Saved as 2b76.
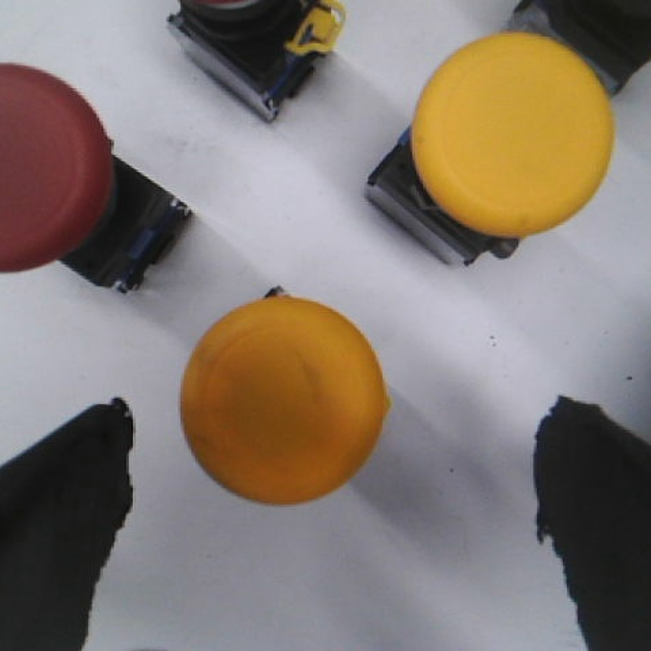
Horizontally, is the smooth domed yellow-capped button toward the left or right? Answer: Right
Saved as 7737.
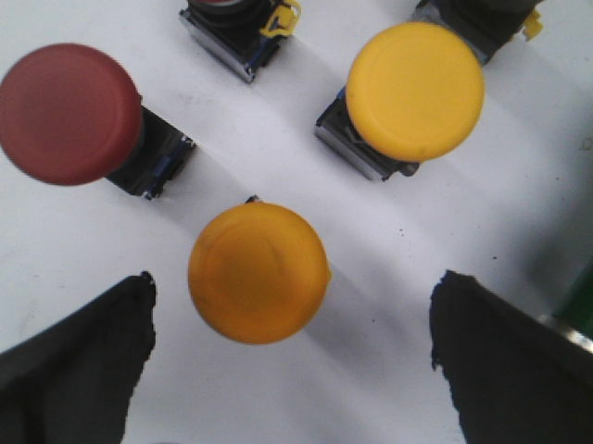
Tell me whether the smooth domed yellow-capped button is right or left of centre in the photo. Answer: Right
